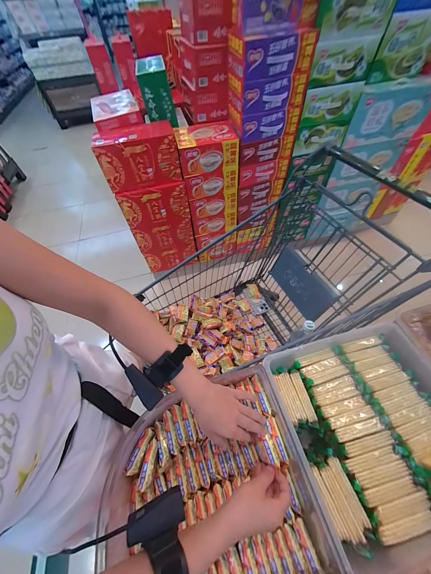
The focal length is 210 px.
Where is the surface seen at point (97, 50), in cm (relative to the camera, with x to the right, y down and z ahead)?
(-71.5, -143.7, 128.2)

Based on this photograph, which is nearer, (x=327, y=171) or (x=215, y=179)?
(x=215, y=179)

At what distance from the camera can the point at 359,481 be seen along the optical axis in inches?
13.22

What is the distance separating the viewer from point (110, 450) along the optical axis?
0.353m

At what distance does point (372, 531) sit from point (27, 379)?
49.5 centimetres

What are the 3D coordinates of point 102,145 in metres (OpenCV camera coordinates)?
(-0.471, -0.592, 0.881)

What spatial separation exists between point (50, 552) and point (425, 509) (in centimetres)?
53.8

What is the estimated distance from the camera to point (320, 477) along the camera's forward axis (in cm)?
33.9

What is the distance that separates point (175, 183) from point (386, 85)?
3.504 ft

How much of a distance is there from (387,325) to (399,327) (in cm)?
2.1

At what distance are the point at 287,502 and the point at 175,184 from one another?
1.149m

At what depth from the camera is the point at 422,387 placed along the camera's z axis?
401 millimetres

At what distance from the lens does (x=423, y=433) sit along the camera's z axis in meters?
0.366

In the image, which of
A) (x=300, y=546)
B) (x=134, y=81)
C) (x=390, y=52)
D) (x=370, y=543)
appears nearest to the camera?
(x=370, y=543)

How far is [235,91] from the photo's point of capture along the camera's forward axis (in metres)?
0.903

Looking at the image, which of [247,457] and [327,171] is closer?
[247,457]

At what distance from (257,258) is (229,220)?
466mm

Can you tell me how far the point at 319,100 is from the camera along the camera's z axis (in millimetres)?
909

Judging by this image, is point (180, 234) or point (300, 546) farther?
point (180, 234)

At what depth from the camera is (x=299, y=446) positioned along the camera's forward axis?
0.339 meters

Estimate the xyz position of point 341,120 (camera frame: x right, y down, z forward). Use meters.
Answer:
(0.592, -0.783, 0.991)

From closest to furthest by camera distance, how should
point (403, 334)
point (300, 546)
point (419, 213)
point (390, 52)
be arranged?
point (300, 546) → point (403, 334) → point (390, 52) → point (419, 213)

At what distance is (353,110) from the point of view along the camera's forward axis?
38.19 inches
